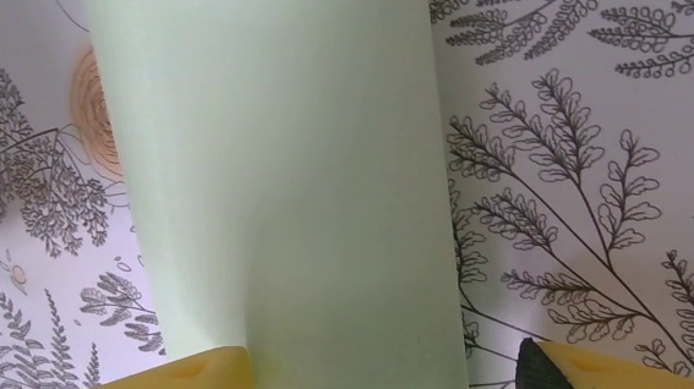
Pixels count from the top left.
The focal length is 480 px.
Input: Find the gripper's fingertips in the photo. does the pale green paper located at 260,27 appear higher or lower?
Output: higher
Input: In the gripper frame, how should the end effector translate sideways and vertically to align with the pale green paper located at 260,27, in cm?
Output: left: 2.1, then up: 6.2
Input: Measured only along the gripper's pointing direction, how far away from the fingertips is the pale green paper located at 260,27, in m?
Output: 0.011
